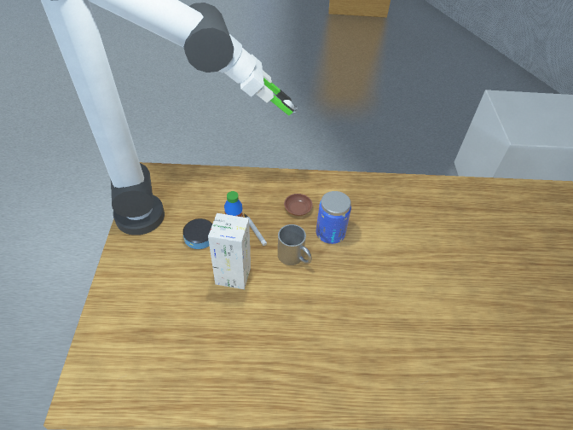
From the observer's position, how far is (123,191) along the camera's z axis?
114.3 centimetres

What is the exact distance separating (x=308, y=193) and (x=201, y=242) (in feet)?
1.197

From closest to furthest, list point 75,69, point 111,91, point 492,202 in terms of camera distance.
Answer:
point 75,69
point 111,91
point 492,202

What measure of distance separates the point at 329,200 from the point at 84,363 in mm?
686

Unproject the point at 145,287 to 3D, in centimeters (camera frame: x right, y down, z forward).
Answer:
(-35.2, 18.2, 115.8)

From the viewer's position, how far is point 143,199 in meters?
1.178

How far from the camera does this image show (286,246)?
1.158 m

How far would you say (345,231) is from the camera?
1.254m

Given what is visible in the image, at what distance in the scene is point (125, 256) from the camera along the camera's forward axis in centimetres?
121.7

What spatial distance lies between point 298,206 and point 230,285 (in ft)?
1.066

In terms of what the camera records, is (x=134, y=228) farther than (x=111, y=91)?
Yes

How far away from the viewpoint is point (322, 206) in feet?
3.881

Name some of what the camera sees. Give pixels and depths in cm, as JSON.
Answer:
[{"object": "bowl", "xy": [298, 204], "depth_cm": 135.2}, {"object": "can", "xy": [197, 233], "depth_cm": 123.0}, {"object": "box", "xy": [230, 250], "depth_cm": 104.2}, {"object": "mug", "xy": [292, 238], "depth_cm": 123.8}]

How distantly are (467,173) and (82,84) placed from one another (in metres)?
1.874

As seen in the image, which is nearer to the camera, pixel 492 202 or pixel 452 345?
pixel 452 345

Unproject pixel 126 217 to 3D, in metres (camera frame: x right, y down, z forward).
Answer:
(-0.432, 0.008, 1.255)

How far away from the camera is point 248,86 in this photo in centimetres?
103.7

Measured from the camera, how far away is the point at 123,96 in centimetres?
269.7
